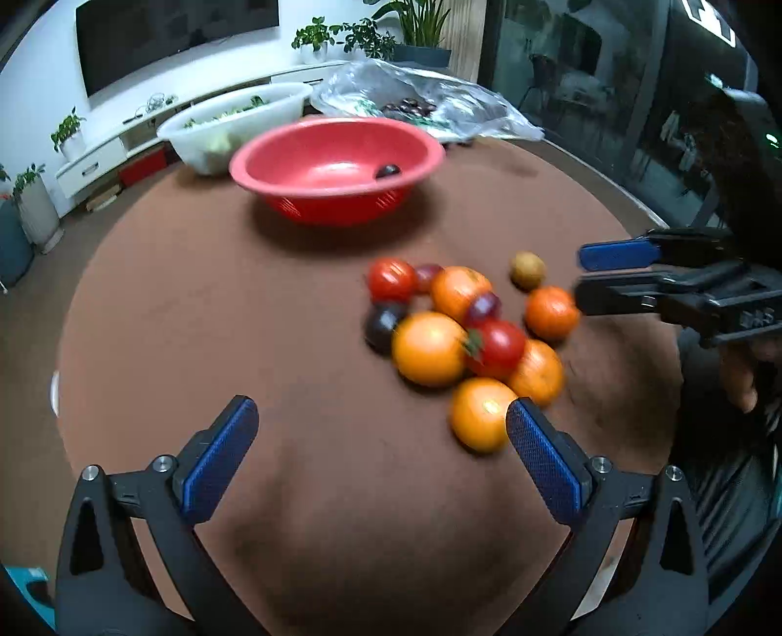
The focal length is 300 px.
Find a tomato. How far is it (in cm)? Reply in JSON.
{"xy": [495, 345], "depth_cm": 14.4}
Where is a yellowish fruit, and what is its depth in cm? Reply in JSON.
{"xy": [528, 268], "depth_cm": 21.7}
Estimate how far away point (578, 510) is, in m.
0.053
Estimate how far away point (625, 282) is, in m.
0.102
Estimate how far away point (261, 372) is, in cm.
18.1
